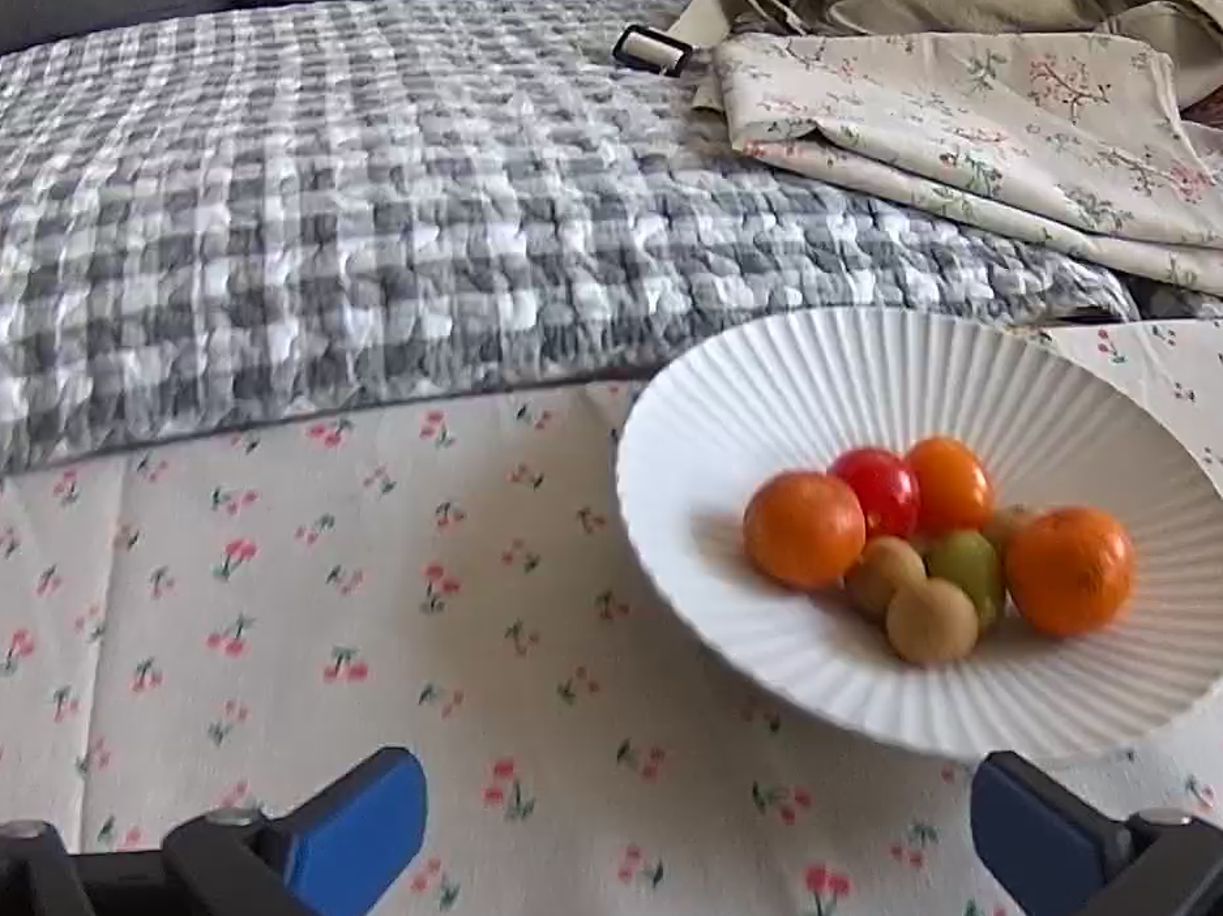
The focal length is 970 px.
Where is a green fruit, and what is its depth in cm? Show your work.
Location: (961, 560)
Opposite edges: (940, 538), (1004, 603)
Size in the image = √((1004 - 940)² + (603 - 538)²) = 91 px
True size ≈ 2.9 cm
Distance = focal length · true size / size in the image = 970 · 2.9 / 91 = 30.9 cm
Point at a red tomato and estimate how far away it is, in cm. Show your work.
Location: (875, 473)
Opposite edges: (857, 449), (909, 534)
Size in the image = √((909 - 857)² + (534 - 449)²) = 100 px
True size ≈ 3.2 cm
Distance = focal length · true size / size in the image = 970 · 3.2 / 100 = 31.0 cm
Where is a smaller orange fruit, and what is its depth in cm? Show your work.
Location: (802, 525)
Opposite edges: (743, 531), (864, 531)
Size in the image = 864 - 743 = 121 px
True size ≈ 3.7 cm
Distance = focal length · true size / size in the image = 970 · 3.7 / 121 = 29.7 cm
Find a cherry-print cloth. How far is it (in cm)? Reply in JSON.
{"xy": [112, 649], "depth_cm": 27.4}
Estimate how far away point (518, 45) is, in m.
0.616
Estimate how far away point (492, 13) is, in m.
0.670
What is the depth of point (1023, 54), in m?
0.554
